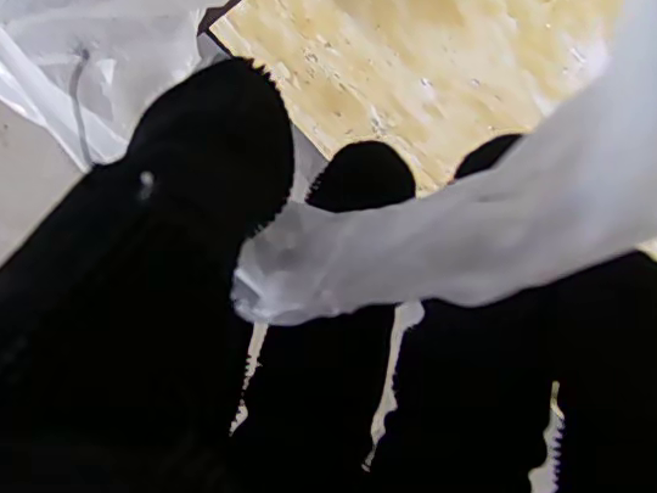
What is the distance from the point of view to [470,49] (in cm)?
29.5

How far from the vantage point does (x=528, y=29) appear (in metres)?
0.261

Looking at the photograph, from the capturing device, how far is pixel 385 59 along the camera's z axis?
0.348 m

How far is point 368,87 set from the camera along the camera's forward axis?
38.3cm

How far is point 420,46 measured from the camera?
1.049 feet

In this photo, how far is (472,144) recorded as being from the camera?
0.349 meters

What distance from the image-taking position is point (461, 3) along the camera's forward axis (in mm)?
277
